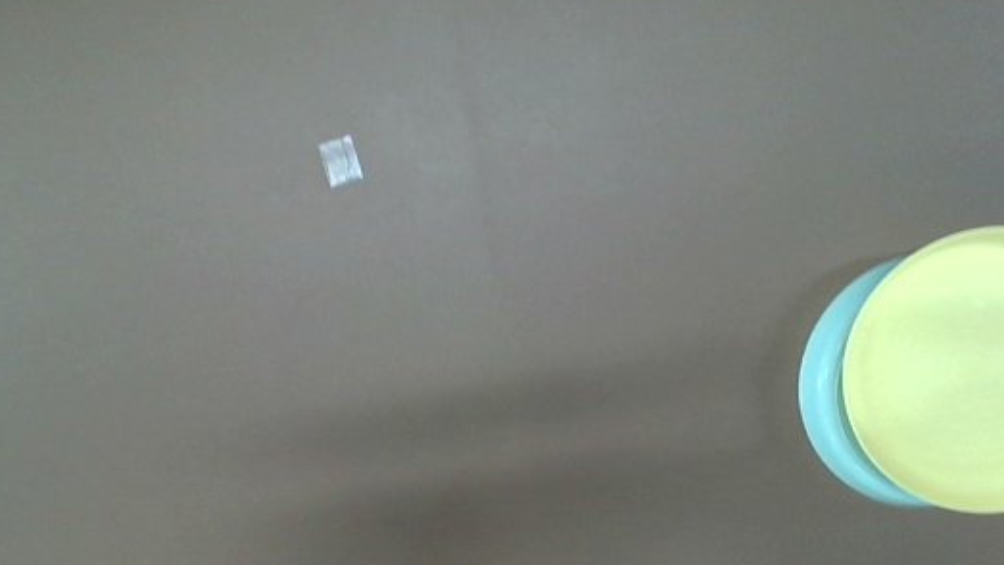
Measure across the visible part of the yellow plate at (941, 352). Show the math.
Real span ≈ 16.5 cm
Edges: (939, 241), (939, 504)
Span in pixels = 504 − 241 = 263 px
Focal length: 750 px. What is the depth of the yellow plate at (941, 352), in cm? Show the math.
Distance from the camera = focal length × real span / span in pixels = 750 × 16.5 / 263 = 47.1 cm
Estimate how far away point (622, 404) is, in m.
0.527
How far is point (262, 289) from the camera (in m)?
0.526
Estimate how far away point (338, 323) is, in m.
0.527
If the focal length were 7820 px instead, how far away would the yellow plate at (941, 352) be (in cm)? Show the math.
Distance from the camera = focal length × real span / span in pixels = 7820 × 16.5 / 263 = 490.6 cm
